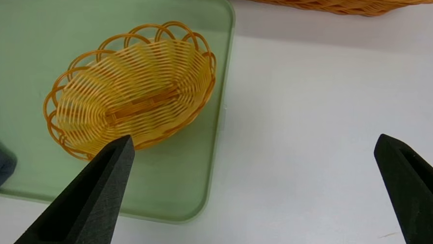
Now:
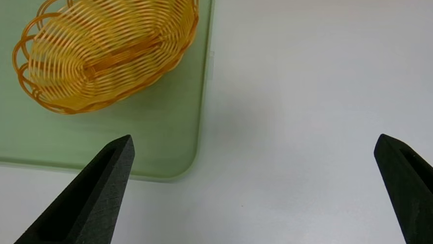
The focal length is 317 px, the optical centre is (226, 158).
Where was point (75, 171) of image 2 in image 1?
hidden
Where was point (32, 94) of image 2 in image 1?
[59, 140]
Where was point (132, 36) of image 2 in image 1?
[152, 88]
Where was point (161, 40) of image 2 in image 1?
[178, 93]
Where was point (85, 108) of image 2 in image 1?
hidden
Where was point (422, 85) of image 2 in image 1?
[417, 145]
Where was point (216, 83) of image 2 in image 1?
[227, 134]
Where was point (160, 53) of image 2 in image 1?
[178, 105]
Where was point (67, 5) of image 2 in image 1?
[96, 60]
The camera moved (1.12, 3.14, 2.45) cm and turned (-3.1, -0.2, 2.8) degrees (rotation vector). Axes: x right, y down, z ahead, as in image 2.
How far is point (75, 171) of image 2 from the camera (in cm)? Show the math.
Match in image 1: hidden, so can't triangulate
Estimated depth ≈ 33.3 cm
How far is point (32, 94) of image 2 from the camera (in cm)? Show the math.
Match in image 1: (59, 140)
Lens distortion: small
Without the rotation = (59, 140) rotated by (3.1, 0.2, -2.8) degrees = (59, 131)
Disparity in y = 131 − 94 = 37 px
Pixels from centre = 131 − 158 = -27 px
Depth = (focal length × move down − pixels from centre × move ahead) ÷ disparity = (317 × 3.14 − (-27) × 2.45) ÷ 37 = (995.38 − (-66.15)) ÷ 37 = 1061.53 ÷ 37 = 28.7 cm
